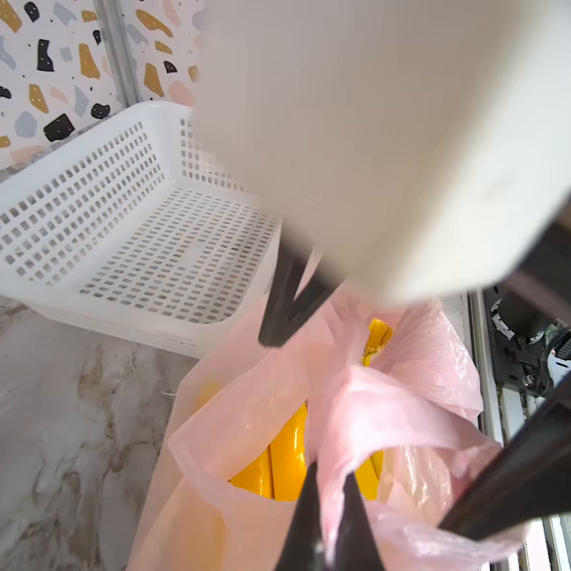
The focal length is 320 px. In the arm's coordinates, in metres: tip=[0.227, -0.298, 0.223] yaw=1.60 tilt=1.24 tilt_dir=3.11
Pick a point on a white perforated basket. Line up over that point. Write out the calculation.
White perforated basket: at (123, 236)
Where the gripper would land: (332, 478)
Gap right in the picture ~ -0.244 m
Gap up in the picture ~ 0.315 m
Picture right, in the arm's axes = (cos(yaw), sin(yaw)) = (cos(1.60), sin(1.60)) = (-0.029, 1.000)
Picture up, in the arm's axes = (-sin(yaw), cos(yaw)) = (-1.000, -0.029)
Move = gap right * picture right + gap up * picture up = -0.244 * (-0.029, 1.000) + 0.315 * (-1.000, -0.029) = (-0.308, -0.253) m
New position = tip + move = (0.227, -0.298) + (-0.308, -0.253) = (-0.081, -0.551) m
Length of the move = sqrt((-0.308)**2 + (-0.253)**2) = 0.399 m
Lined up to begin with (within 0.02 m)? 0.399 >= 0.02, so no
